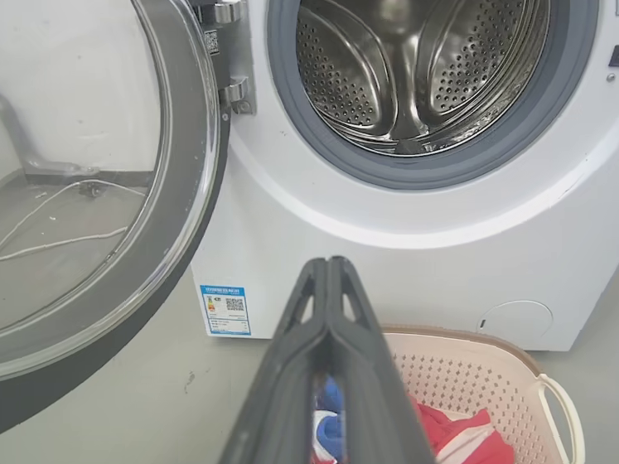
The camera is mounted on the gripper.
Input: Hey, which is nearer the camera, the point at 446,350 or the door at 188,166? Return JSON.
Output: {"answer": "door at 188,166"}
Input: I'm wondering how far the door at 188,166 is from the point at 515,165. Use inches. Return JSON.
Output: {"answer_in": 15.0}
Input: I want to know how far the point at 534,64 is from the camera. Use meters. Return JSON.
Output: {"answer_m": 0.448}
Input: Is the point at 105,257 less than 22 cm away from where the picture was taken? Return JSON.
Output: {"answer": false}
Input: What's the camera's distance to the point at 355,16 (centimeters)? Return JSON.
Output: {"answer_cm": 75.1}
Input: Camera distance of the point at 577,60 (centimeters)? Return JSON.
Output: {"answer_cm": 41.5}
